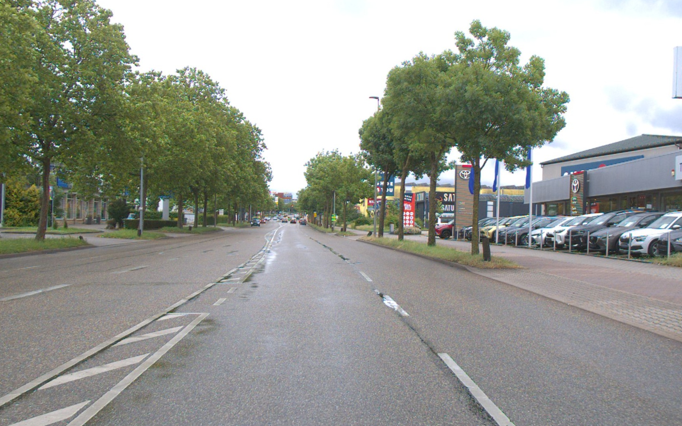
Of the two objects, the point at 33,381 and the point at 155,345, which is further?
the point at 155,345

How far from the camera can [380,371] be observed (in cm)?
651

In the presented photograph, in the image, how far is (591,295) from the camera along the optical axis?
12552 millimetres

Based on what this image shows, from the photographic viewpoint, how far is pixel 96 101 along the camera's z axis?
32.5 metres

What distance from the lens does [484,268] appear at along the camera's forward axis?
64.3ft

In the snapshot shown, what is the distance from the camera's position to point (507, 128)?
19.1 metres

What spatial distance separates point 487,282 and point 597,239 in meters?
13.3

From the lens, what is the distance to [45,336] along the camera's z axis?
8.31 m

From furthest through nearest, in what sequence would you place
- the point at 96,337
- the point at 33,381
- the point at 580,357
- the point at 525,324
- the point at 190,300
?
the point at 190,300 > the point at 525,324 > the point at 96,337 > the point at 580,357 > the point at 33,381

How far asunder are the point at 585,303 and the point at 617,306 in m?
0.77

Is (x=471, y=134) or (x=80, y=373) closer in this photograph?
(x=80, y=373)

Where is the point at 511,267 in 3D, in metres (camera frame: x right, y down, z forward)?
(5.00, 1.53, 19.06)

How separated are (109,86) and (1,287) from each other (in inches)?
798

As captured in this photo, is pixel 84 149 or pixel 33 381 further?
pixel 84 149

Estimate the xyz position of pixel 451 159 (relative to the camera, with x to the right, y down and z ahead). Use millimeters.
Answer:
(6024, -2760, 35330)

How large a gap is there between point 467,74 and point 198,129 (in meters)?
34.6

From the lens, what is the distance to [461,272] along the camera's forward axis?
1884 cm

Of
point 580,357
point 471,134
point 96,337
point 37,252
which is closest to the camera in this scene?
point 580,357

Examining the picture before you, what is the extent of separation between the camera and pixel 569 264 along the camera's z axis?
19.9 meters

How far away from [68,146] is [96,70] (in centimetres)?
482

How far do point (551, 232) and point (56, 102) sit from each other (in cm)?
2456

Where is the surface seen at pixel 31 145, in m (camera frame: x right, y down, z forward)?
(-14.76, -3.07, 30.91)

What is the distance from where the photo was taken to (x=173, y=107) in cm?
5200
